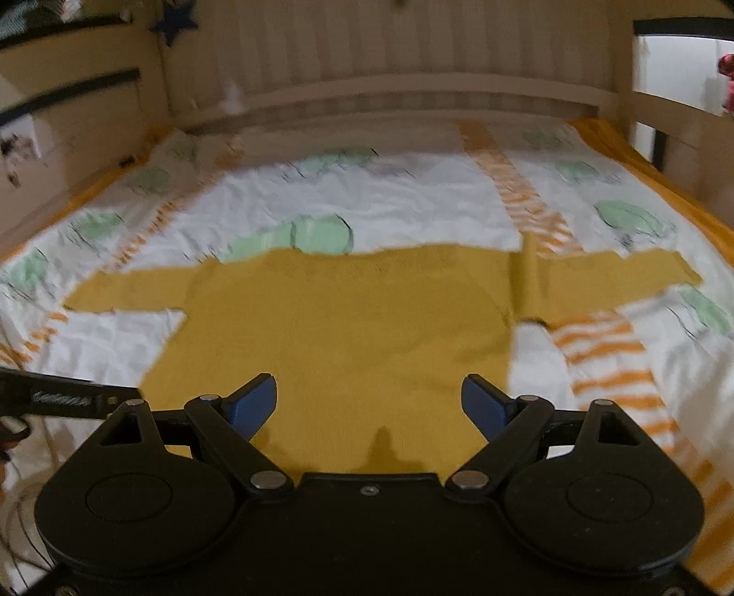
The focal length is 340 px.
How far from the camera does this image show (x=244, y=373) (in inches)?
12.68

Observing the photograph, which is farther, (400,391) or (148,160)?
(148,160)

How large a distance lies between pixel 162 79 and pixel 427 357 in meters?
1.67

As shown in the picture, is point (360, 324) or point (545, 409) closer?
point (545, 409)

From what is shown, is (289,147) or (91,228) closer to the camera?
(91,228)

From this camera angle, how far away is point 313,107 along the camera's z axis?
45.98 inches

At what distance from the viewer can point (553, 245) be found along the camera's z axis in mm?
450

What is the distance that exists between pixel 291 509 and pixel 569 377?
0.30 meters

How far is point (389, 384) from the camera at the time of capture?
0.29 m

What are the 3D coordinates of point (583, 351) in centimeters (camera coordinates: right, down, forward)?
(21.2, 5.0, 29.1)

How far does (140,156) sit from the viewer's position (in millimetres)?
1076

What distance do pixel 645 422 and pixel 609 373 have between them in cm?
6.3

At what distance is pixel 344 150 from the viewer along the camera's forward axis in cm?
100.6

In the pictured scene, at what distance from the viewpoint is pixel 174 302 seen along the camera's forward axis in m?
0.44

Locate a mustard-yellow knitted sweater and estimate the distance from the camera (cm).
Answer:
(348, 321), 36.7 cm

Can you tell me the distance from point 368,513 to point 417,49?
133.7cm

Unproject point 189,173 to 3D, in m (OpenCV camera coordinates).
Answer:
(-0.614, -0.432, 0.982)

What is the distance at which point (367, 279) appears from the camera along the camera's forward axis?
0.43m
